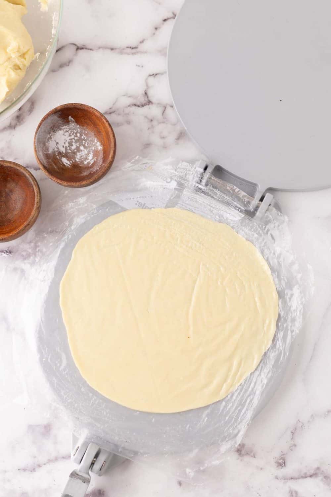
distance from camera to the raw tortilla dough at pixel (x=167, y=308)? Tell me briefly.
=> About 56.6 centimetres from the camera.
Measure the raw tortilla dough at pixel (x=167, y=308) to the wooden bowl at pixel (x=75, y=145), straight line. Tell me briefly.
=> Roughly 17.7 centimetres.
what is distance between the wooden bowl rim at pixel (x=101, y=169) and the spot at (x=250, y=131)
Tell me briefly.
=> I get 14.3 centimetres.
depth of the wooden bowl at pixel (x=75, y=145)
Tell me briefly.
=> It's 58.6 centimetres away.
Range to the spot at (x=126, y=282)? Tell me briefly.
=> Its depth is about 57.1 centimetres.
